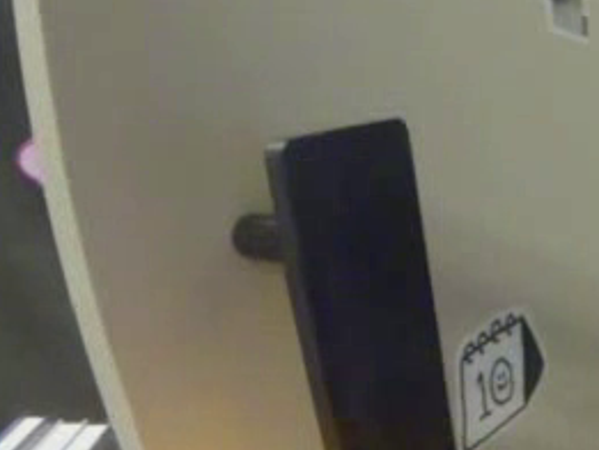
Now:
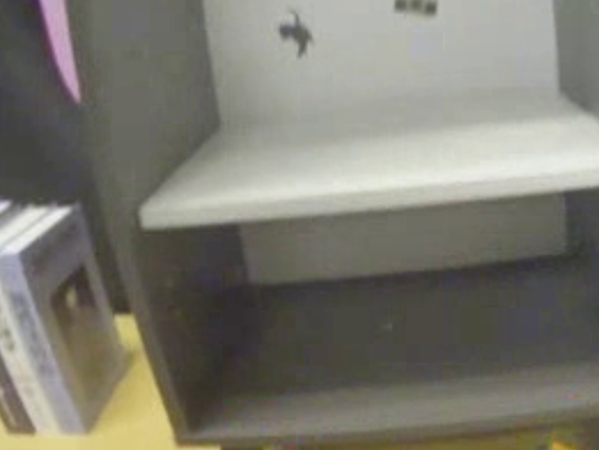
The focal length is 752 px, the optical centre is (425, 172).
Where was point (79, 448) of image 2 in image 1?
out of view
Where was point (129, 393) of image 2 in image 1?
out of view
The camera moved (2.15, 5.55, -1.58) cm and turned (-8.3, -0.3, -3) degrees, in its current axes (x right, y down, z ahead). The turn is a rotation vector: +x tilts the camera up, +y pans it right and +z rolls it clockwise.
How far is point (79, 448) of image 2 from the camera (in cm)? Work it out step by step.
Match in image 1: out of view, so can't triangulate
Depth by eye ≈ 28.8 cm
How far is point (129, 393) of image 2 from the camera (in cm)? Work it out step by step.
Match in image 1: out of view, so can't triangulate
Depth by eye ≈ 33.2 cm
